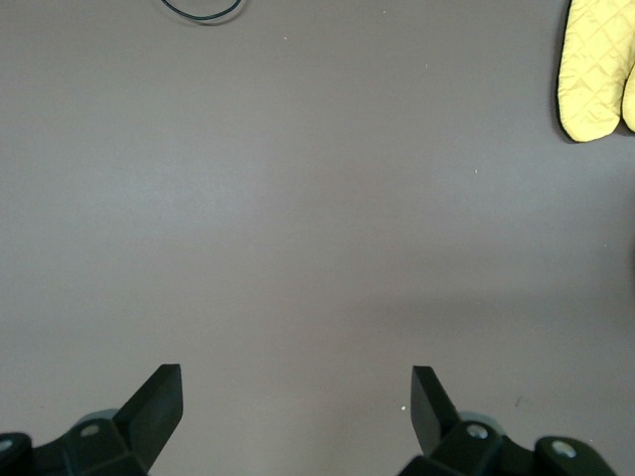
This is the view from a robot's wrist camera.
**The point at (109,255) is how far from the camera? (Unit: centimetres) Format: JSON**
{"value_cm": 60.4}

**Say how far the point at (267,258) is from the point at (258,39). (Unit: centimetres) Format: JSON**
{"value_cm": 33.2}

**Please verify whether the lens is less than 120 centimeters from the point at (52,330). Format: JSON**
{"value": true}

**Range to the point at (482,420)? (Unit: centimetres) Format: JSON**
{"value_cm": 62.4}

**Distance between the point at (482,420) and the point at (52,330) please
(Unit: centimetres) Format: JSON**
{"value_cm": 70.0}

**Estimate depth: the point at (258,39). (Unit: centimetres) Format: JSON**
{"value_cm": 59.1}

**Estimate the real-world distance between the point at (233,61) and the point at (223,359). (Unit: centimetres) Format: JSON**
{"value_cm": 46.0}

